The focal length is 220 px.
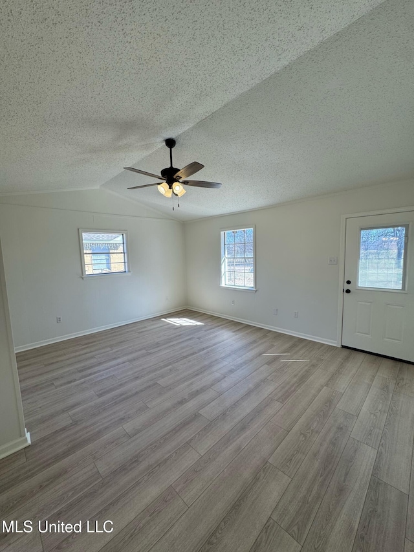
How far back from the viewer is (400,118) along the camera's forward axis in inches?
72.9

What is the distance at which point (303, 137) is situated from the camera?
2213 mm

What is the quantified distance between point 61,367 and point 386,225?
495 cm

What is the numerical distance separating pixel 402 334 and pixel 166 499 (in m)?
3.35

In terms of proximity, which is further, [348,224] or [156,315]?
[156,315]

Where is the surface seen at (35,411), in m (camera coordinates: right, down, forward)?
(-1.74, 1.38, 2.19)

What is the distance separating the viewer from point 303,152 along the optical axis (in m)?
2.45

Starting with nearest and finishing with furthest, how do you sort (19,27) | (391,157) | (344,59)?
(19,27) → (344,59) → (391,157)

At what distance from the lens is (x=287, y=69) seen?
153 cm

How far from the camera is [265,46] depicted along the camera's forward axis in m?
1.24

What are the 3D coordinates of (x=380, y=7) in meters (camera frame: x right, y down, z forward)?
(0.91, -1.41, 1.13)

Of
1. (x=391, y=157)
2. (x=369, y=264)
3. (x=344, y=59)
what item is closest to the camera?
(x=344, y=59)

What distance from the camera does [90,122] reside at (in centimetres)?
178

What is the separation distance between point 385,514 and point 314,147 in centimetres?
301

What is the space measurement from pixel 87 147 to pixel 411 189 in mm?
3909

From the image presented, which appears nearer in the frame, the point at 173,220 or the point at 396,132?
the point at 396,132

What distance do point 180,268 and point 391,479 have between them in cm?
525

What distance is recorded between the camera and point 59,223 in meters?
3.99

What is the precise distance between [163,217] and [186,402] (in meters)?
4.44

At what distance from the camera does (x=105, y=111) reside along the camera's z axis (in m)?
1.67

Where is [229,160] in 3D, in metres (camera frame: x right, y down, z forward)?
(0.30, -1.51, 2.82)

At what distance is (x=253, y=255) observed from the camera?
4559mm

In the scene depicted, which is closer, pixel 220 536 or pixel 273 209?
pixel 220 536
